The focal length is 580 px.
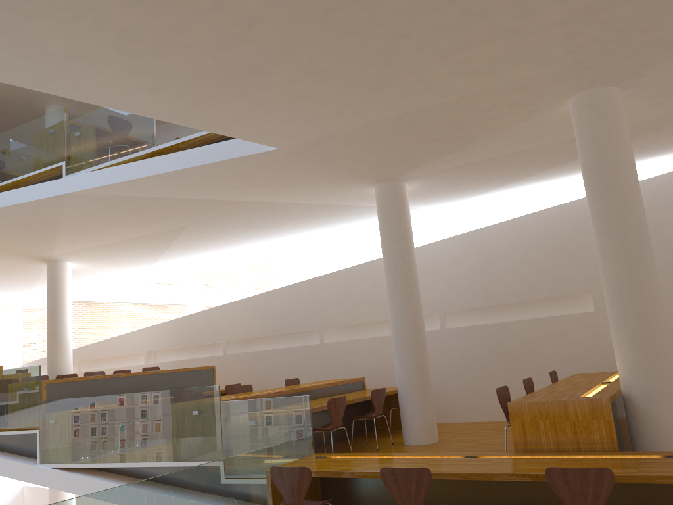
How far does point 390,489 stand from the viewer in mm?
4038

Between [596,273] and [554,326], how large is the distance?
912 mm

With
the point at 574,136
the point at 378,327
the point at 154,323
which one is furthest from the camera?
the point at 154,323

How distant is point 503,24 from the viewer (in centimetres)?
385

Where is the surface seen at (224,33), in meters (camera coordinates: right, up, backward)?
(-0.70, 1.36, -3.63)

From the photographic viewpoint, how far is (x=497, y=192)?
8.48m

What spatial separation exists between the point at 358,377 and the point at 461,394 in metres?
1.74

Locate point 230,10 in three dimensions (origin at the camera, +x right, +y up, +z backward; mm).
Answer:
(-615, 1404, -3378)

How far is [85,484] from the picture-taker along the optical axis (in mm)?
6823

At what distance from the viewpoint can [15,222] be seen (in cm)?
882

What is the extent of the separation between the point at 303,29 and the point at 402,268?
4048 millimetres

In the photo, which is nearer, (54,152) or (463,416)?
(54,152)

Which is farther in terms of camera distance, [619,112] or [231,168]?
[231,168]

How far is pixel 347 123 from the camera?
5517 mm

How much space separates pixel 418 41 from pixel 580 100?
75.4 inches

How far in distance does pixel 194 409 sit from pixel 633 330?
4367 mm

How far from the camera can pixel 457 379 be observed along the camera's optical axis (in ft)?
28.5

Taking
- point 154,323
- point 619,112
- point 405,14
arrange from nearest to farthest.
point 405,14 → point 619,112 → point 154,323

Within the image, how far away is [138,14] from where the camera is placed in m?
3.29

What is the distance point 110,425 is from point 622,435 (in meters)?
5.41

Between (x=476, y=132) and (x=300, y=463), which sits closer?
(x=300, y=463)

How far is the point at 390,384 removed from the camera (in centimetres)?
923

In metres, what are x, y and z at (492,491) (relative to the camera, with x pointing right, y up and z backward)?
(1.24, -1.90, -4.65)
